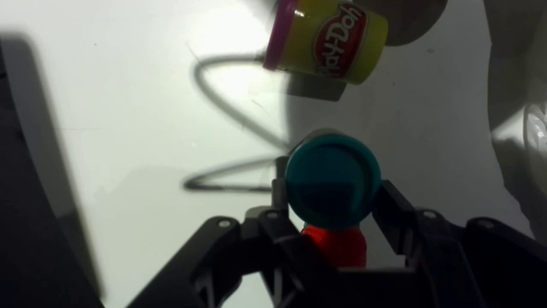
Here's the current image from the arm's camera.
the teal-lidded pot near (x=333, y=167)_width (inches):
1.9
